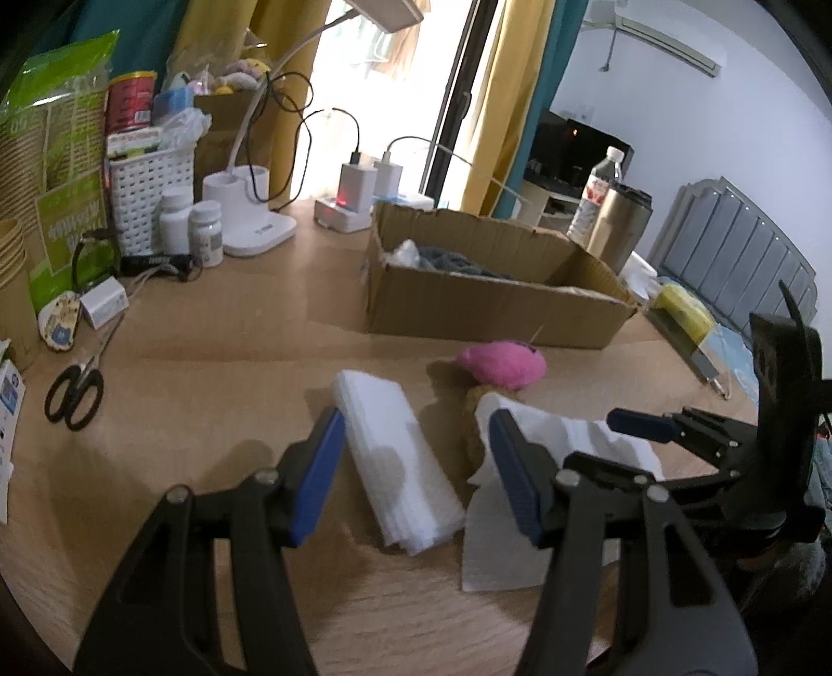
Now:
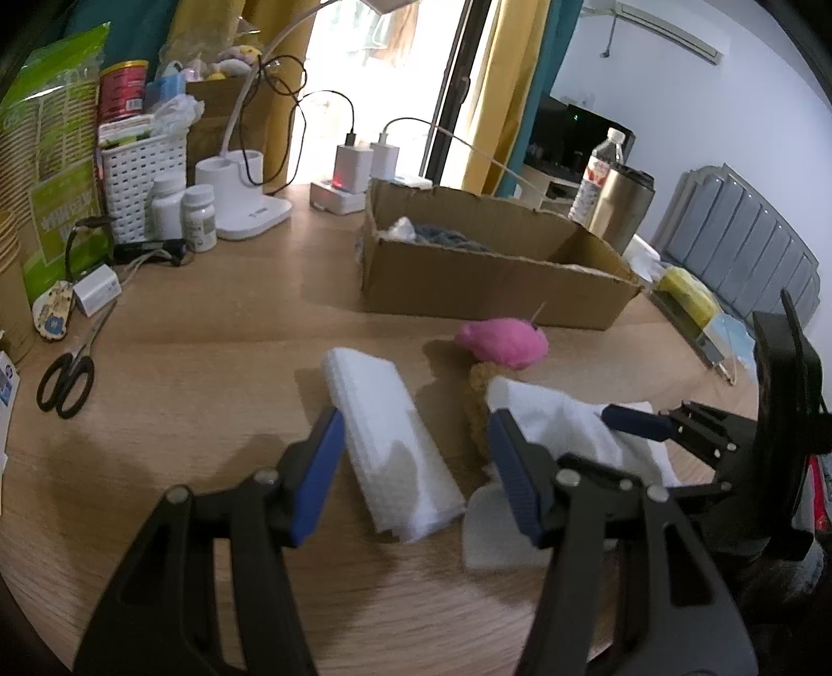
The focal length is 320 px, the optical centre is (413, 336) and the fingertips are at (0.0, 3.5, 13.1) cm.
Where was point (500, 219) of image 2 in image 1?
[500, 240]
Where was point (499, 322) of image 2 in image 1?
[498, 345]
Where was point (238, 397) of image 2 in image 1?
[247, 415]
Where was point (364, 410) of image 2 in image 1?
[371, 428]
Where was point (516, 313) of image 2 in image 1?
[514, 335]
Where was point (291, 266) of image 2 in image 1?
[297, 285]
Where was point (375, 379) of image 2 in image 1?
[381, 399]
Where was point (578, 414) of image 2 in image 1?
[575, 429]
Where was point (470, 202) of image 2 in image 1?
[471, 223]
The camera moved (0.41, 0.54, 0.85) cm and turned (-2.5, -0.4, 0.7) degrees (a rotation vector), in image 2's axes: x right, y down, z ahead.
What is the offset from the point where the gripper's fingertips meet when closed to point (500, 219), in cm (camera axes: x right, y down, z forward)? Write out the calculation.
Same point in image 1: (500, 240)
Lens distortion: small
Without the rotation = (500, 240) rotated by (2.5, 0.4, -0.7) degrees = (502, 223)
Shift in y = 223 − 219 = 4 px, too small to triangulate
Estimated depth ≈ 31.9 cm
Right of the camera ≈ 9.4 cm
Down from the camera ≈ -12.5 cm
Offset = (right, down, depth) − fingertips = (9.4, -12.5, 31.9) − (0.0, 3.5, 13.1) = (9.4, -16.0, 18.8) cm
Would closing now pinch that exact spot? no
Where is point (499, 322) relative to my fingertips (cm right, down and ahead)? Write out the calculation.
Same point in image 1: (498, 345)
Lens distortion: small
Without the rotation = (498, 345) rotated by (2.5, 0.4, -0.7) degrees = (500, 330)
Shift in y = 330 − 322 = 8 px, too small to triangulate
Estimated depth ≈ 19.9 cm
Right of the camera ≈ 5.5 cm
Down from the camera ≈ -0.9 cm
Offset = (right, down, depth) − fingertips = (5.5, -0.9, 19.9) − (0.0, 3.5, 13.1) = (5.5, -4.4, 6.8) cm
Would closing now pinch that exact spot? no
